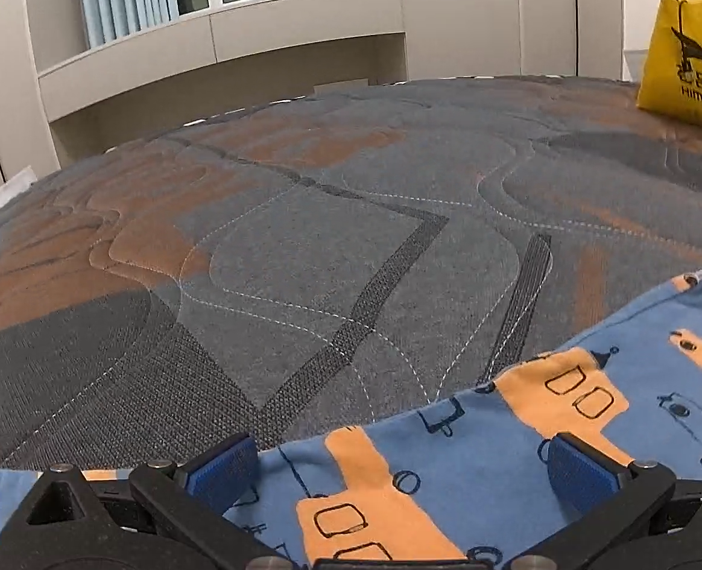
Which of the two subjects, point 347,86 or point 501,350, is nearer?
point 501,350

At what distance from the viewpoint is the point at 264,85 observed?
186.3 cm

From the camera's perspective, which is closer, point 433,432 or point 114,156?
point 433,432

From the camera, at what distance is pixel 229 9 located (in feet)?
4.308

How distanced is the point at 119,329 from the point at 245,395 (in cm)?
13.2

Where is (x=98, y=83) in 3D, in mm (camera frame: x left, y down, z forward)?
(932, -744, 1332)

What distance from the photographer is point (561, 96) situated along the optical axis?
82.5cm

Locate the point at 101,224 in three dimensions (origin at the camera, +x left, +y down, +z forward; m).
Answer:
(0.302, -0.078, 0.483)

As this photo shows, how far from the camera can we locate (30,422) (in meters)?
0.205

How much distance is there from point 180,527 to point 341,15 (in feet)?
5.437

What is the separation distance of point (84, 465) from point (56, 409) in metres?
0.061

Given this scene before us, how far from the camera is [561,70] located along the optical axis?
1.575 meters

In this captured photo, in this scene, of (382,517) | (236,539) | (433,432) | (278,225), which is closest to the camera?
(236,539)

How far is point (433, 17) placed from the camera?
1435 millimetres

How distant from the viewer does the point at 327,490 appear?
139 millimetres

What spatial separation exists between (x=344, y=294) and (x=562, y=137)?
439 mm

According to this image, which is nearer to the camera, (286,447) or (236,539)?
(236,539)

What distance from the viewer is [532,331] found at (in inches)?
8.22

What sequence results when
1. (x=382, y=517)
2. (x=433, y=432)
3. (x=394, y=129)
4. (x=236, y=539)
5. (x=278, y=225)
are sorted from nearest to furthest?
(x=236, y=539) < (x=382, y=517) < (x=433, y=432) < (x=278, y=225) < (x=394, y=129)

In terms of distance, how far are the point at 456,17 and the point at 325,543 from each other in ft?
5.744

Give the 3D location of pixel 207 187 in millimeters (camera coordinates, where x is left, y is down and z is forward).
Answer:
(172, -117, 509)

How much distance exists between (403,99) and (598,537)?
89.0cm

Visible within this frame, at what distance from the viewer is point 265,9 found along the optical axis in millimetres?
1337
